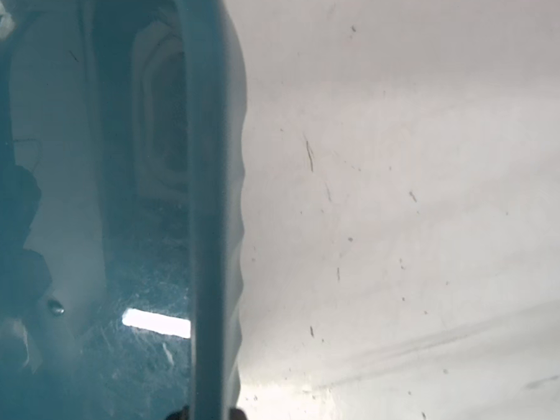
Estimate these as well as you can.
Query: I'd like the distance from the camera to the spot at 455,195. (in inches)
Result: Approximately 8.5 in.
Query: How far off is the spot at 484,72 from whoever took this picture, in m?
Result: Estimated at 0.207 m.
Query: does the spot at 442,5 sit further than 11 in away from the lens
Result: nope
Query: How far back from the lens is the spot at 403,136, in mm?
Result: 212 mm or so.
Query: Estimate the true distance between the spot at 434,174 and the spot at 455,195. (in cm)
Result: ~1.3 cm
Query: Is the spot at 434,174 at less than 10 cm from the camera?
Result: nope
